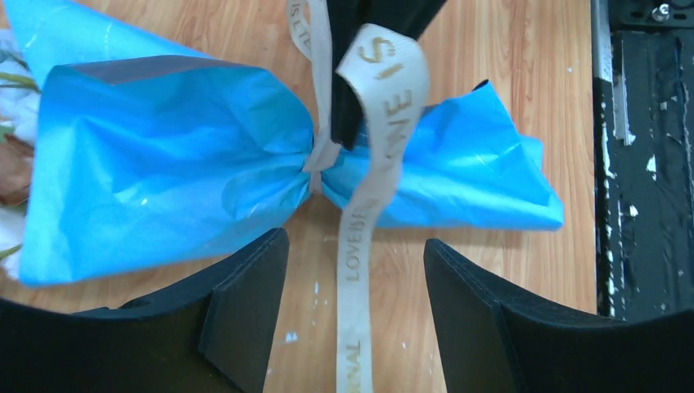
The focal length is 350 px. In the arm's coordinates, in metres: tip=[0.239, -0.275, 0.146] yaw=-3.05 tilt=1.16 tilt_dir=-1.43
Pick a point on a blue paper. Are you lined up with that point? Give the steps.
Blue paper: pixel (174, 143)
Spot straight below the gripper: (369, 272)
Error right in the picture ≈ -0.120 m
Error up in the picture ≈ 0.071 m
Picture right, in the arm's axes = (cos(yaw), sin(yaw)) = (cos(-3.05), sin(-3.05)) = (-0.996, -0.091)
Picture up, in the arm's axes = (-sin(yaw), cos(yaw)) = (0.091, -0.996)
Move = error right · picture right + error up · picture up = -0.120 · (-0.996, -0.091) + 0.071 · (0.091, -0.996) = (0.126, -0.060) m
Goal = tip + move = (0.239, -0.275) + (0.126, -0.060) = (0.365, -0.335) m
Distance to move = √(0.126² + (-0.060)²) = 0.140 m
Lined up (within 0.02 m)? 0.140 ≥ 0.02, so no
